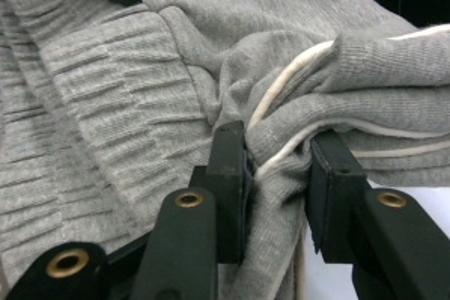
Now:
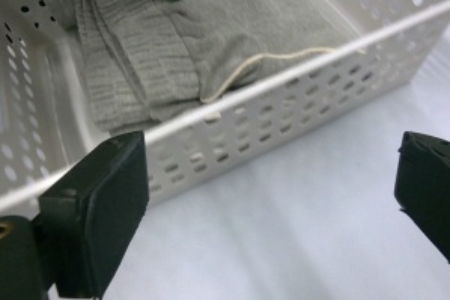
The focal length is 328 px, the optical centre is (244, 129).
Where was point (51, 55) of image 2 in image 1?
hidden
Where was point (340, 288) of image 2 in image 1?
out of view
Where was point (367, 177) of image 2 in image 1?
[326, 289]
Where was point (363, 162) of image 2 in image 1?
[322, 273]
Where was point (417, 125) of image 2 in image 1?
hidden
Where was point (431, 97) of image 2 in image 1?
hidden
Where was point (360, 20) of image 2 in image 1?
hidden
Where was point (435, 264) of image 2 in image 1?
out of view
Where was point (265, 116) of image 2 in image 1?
hidden
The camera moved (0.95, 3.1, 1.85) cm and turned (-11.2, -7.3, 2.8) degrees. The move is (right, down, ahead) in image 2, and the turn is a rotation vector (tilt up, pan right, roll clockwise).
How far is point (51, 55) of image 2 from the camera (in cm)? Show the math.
Same point in image 1: hidden, so can't triangulate
Depth ~ 29.0 cm
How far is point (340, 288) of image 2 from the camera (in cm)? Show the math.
Same point in image 1: out of view, so can't triangulate
Depth ~ 18.0 cm
